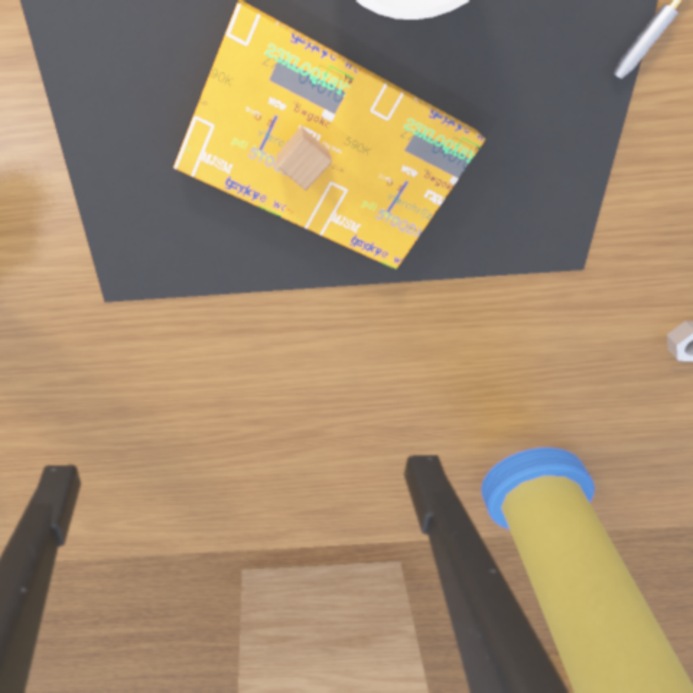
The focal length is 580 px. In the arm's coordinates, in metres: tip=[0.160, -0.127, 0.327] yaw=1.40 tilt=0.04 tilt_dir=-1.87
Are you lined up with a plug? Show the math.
Plug: pixel (646, 39)
Where the gripper would land: (256, 152)
Error right in the picture ≈ 0.204 m
Error up in the picture ≈ 0.057 m
Picture right, in the arm's axes = (cos(yaw), sin(yaw)) = (cos(1.40), sin(1.40)) = (0.170, 0.985)
Picture up, in the arm's axes = (-sin(yaw), cos(yaw)) = (-0.985, 0.170)
Move = error right × picture right + error up × picture up = 0.204 × (0.170, 0.985) + 0.057 × (-0.985, 0.170) = (-0.021, 0.211) m
New position = tip + move = (0.160, -0.127) + (-0.021, 0.211) = (0.139, 0.084) m
Length of the move = √((-0.021)² + 0.211²) = 0.212 m
Lined up (within 0.02 m)? 0.212 ≥ 0.02, so no
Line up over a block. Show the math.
Block: pixel (303, 158)
Where the gripper would land: (256, 152)
Error right in the picture ≈ 0.025 m
Error up in the picture ≈ 0.004 m
Picture right, in the arm's axes = (cos(yaw), sin(yaw)) = (cos(1.40), sin(1.40)) = (0.170, 0.985)
Picture up, in the arm's axes = (-sin(yaw), cos(yaw)) = (-0.985, 0.170)
Move = error right × picture right + error up × picture up = 0.025 × (0.170, 0.985) + 0.004 × (-0.985, 0.170) = (0.000, 0.025) m
New position = tip + move = (0.160, -0.127) + (0.000, 0.025) = (0.160, -0.102) m
Length of the move = √(0.000² + 0.025²) = 0.025 m
Lined up already (within 0.02 m)? 0.025 ≥ 0.02, so no
